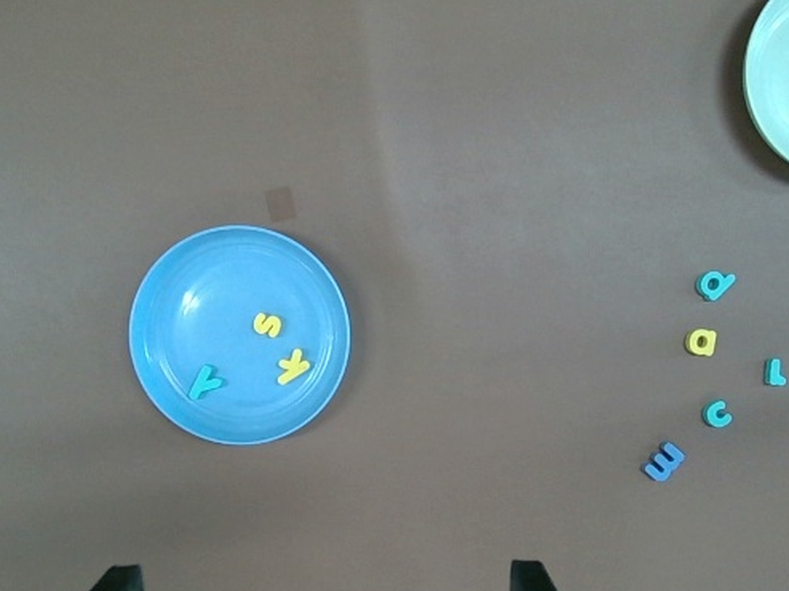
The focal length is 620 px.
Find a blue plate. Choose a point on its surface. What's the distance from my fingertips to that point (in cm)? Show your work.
Where the fingertips would meet: pixel (330, 574), depth ≈ 16.4 cm
Blue plate: pixel (230, 285), depth ≈ 56.9 cm
Forward = object depth − fingertip depth = 56.9 − 16.4 = 40.5 cm
Right of the fingertips ≈ -11.7 cm
Down from the fingertips ≈ -11.3 cm
Total distance = √(forward² + right² + down²) = √(40.5² + (-11.7)² + (-11.3)²) = 43.6 cm
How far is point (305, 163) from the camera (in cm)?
56.7
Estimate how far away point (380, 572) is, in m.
0.600
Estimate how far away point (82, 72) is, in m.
0.556
